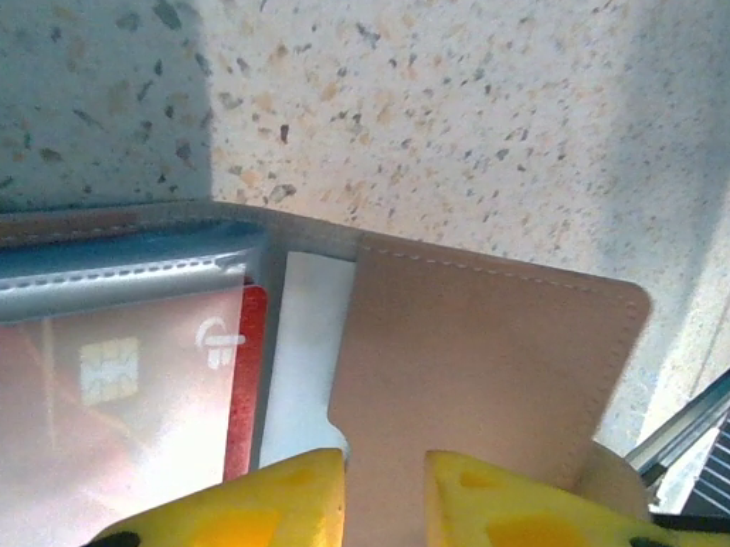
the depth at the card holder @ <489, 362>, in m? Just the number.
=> 0.109
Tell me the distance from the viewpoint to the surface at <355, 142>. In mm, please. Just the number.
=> 119
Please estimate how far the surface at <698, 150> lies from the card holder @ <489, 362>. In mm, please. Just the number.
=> 202
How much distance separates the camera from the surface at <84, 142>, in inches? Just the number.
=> 3.4
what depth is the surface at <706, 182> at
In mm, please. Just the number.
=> 272
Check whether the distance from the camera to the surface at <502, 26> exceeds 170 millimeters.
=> No.
